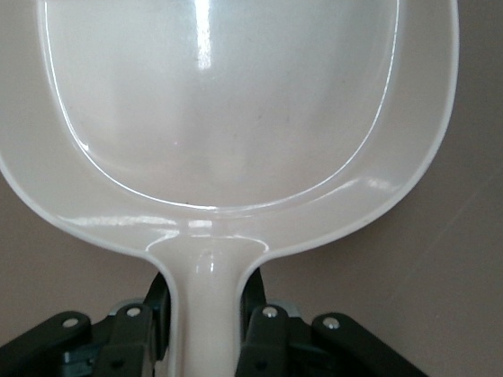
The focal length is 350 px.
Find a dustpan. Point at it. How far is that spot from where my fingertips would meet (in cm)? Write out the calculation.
Where the fingertips would meet: at (209, 298), depth ≈ 16.4 cm
Dustpan: at (207, 113), depth ≈ 19.9 cm
Forward = object depth - fingertip depth = 19.9 - 16.4 = 3.5 cm
Right of the fingertips ≈ -0.3 cm
Down from the fingertips ≈ -9.2 cm
Distance = sqrt(forward^2 + right^2 + down^2) = sqrt(3.5^2 + (-0.3)^2 + (-9.2)^2) = 9.8 cm
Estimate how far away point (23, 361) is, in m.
0.092
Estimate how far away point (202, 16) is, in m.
0.198
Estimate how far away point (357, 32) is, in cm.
19.4
